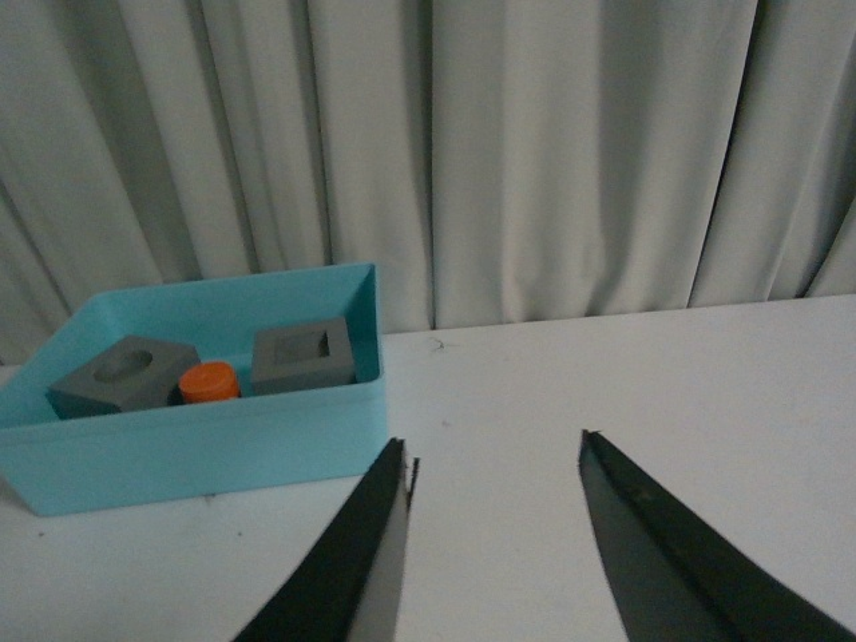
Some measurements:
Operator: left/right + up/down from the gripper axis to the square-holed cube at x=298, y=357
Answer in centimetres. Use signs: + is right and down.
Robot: [-12.8, 19.9]
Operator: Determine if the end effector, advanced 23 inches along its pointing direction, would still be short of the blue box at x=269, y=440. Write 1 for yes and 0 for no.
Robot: 0
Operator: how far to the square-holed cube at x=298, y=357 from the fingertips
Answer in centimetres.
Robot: 40.8
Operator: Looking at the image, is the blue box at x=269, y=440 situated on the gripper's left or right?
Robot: left
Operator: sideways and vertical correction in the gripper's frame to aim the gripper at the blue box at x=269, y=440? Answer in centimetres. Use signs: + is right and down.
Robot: [-13.9, 22.7]
